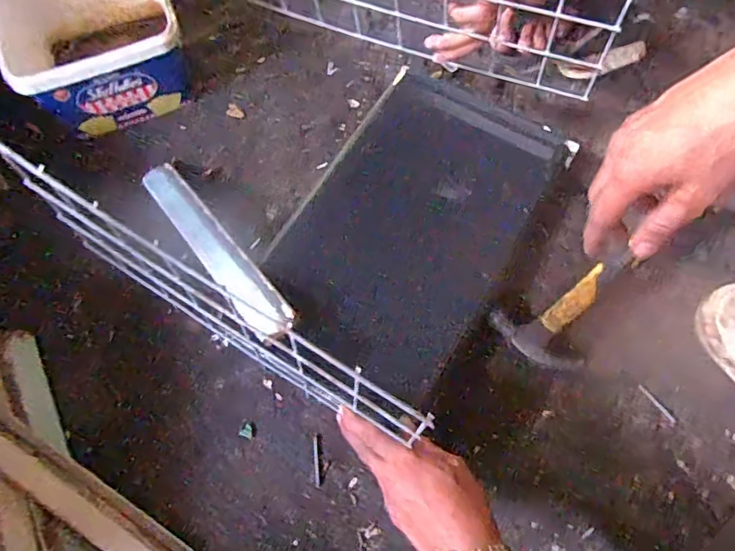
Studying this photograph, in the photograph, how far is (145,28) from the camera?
719 mm

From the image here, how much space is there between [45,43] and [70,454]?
1.647 ft

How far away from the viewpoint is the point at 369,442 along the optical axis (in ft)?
1.45

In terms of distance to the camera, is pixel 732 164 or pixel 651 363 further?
pixel 651 363

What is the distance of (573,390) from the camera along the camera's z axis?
1.742 ft

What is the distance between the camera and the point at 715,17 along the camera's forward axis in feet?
2.39

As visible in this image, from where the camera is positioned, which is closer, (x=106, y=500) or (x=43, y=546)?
(x=43, y=546)

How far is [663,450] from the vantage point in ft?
1.64

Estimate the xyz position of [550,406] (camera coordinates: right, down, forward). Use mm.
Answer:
(185, 133, 525)

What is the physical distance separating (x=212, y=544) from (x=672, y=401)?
18.30 inches

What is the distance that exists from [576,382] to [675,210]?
0.811 ft

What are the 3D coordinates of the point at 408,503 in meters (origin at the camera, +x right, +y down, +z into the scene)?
(0.033, 0.181, 0.413)

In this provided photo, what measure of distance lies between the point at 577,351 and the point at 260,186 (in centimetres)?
41.2

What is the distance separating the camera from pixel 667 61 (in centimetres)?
73.5

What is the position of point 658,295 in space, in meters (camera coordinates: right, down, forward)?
(0.317, 0.022, 0.566)

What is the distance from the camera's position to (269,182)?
2.112 feet

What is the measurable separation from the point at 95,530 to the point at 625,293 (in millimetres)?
571

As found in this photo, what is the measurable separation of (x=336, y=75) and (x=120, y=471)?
0.54 m

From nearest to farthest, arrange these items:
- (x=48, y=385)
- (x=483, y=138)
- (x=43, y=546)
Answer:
1. (x=43, y=546)
2. (x=48, y=385)
3. (x=483, y=138)

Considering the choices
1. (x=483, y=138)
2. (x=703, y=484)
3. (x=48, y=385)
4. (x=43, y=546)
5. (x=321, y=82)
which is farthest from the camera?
(x=321, y=82)

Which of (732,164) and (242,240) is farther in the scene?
(242,240)

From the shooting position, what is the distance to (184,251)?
59.6 centimetres

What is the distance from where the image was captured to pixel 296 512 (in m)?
0.49
